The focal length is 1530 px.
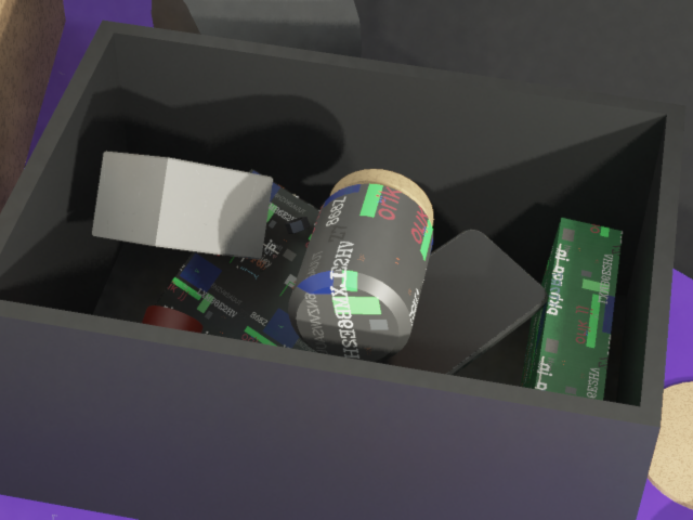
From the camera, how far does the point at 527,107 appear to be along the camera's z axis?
966 mm

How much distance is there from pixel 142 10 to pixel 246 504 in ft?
1.767

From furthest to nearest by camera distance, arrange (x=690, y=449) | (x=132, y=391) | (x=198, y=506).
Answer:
(x=690, y=449), (x=198, y=506), (x=132, y=391)

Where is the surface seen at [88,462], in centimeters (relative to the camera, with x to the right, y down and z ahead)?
(-15.2, 11.9, 90.2)

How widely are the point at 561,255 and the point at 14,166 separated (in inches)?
16.45

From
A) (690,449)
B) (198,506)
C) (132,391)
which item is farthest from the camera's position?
(690,449)

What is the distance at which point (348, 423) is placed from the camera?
82.5 cm

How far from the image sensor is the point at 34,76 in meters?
1.172

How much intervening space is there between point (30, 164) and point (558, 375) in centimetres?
33.3

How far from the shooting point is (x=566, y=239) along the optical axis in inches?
37.90

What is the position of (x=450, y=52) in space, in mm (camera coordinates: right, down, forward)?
(110, -219, 1612)

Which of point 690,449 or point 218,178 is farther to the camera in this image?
point 690,449

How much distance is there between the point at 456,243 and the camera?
3.105ft

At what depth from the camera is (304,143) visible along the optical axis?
102.7 centimetres

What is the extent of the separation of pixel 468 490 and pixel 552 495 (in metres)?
0.047

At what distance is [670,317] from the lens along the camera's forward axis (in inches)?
41.64

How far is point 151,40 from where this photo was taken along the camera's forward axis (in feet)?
3.253

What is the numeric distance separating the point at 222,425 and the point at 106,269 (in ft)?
0.818

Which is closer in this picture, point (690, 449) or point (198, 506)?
point (198, 506)

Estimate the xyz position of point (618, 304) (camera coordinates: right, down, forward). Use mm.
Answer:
(190, 31, 1061)

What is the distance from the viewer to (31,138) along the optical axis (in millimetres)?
1174

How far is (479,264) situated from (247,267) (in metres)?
0.148
